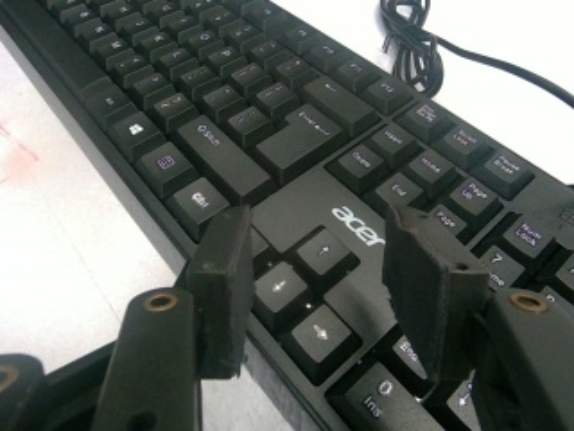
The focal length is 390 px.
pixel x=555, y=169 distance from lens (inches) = 7.2
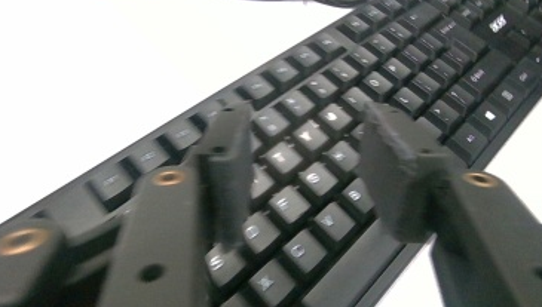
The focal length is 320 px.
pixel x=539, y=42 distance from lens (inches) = 8.6
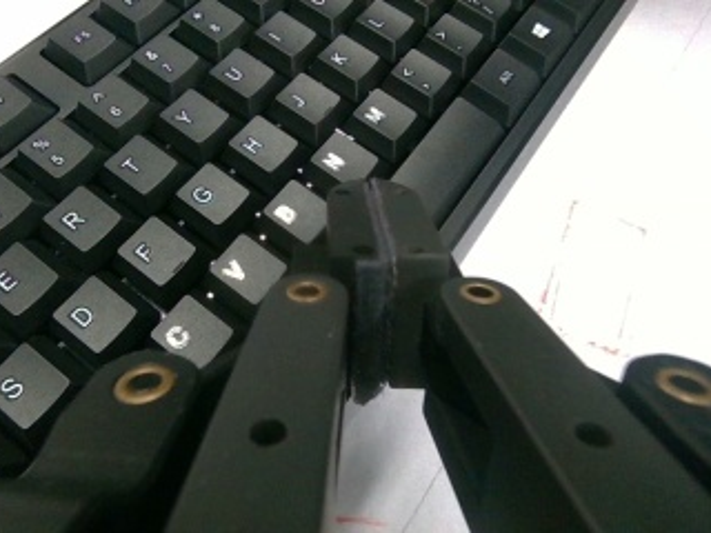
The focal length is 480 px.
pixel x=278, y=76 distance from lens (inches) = 5.2
